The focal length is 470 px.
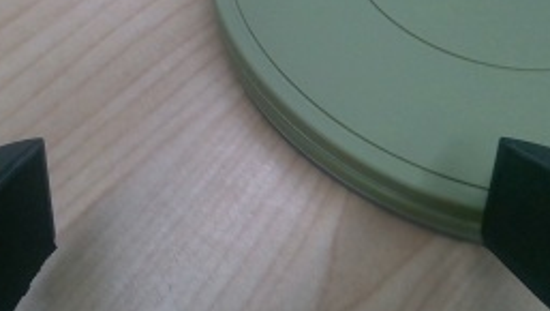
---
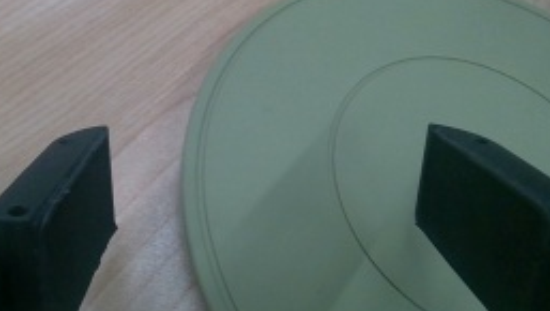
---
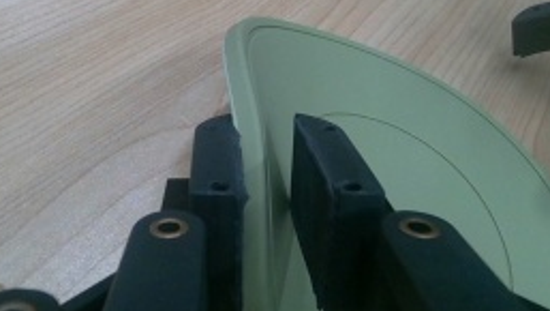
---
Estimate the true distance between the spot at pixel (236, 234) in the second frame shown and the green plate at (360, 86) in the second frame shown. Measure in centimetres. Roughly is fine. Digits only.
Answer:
6
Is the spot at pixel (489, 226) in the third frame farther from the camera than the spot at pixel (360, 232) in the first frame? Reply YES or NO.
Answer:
YES
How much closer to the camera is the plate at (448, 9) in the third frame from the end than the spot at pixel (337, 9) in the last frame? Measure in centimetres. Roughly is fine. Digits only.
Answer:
10
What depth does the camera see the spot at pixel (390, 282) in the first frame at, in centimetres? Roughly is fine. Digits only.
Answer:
11
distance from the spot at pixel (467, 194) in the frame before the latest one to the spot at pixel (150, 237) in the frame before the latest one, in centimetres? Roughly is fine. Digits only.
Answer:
8
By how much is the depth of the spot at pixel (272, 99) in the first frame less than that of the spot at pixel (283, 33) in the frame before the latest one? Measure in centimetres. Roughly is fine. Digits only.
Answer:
3
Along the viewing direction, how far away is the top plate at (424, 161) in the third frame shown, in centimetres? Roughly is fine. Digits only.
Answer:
18
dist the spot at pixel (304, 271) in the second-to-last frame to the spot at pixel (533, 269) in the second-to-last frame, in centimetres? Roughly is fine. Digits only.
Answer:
4
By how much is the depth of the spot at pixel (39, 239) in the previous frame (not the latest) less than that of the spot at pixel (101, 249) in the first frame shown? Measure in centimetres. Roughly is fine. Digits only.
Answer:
4
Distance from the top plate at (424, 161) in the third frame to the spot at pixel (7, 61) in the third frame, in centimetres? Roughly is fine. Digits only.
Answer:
15
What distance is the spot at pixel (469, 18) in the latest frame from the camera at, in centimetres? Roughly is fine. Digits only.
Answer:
26
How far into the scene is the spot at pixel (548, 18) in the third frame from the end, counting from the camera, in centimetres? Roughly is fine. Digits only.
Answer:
13
